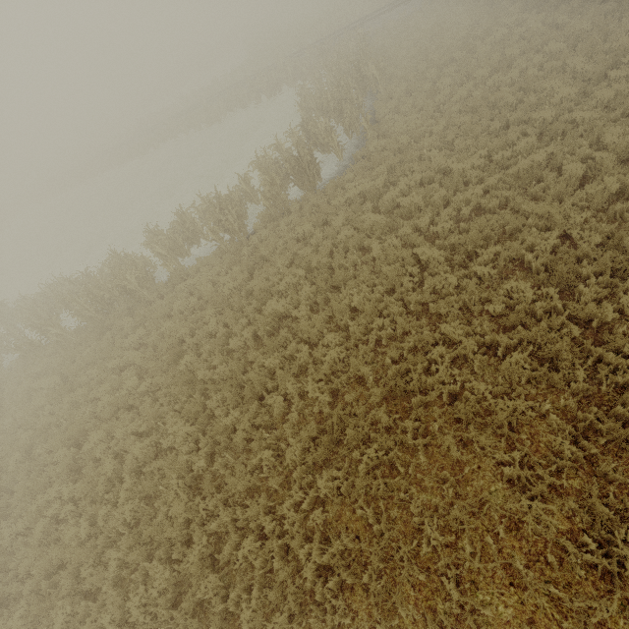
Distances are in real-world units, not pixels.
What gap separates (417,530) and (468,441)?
1.88 meters

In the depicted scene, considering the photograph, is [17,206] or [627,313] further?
[17,206]

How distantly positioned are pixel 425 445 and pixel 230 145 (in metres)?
26.5

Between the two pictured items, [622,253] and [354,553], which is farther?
[622,253]

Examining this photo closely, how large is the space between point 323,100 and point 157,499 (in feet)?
61.9

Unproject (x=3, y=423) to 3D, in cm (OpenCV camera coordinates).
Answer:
(-1273, 444, 1287)

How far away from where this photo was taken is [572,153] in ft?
30.2

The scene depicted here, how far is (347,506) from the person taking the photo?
20.8 ft

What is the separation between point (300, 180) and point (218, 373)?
9696 millimetres

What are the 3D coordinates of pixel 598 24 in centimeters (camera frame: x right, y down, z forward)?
(1080, -1107, 1198)

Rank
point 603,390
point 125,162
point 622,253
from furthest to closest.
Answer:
point 125,162
point 622,253
point 603,390

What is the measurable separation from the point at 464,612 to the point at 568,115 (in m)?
13.4

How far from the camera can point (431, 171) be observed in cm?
1132

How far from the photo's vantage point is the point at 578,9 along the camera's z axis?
13625mm

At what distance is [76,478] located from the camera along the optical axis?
390 inches

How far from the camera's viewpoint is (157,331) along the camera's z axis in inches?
481

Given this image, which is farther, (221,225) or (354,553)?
(221,225)

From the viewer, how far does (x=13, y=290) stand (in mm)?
27047

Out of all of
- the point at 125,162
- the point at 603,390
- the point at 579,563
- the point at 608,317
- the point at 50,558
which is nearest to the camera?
the point at 579,563

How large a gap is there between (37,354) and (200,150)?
21549 millimetres

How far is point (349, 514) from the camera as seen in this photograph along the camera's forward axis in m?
6.23

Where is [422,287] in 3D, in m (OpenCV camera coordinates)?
(3.00, -0.75, 8.77)

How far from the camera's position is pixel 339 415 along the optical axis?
22.8ft
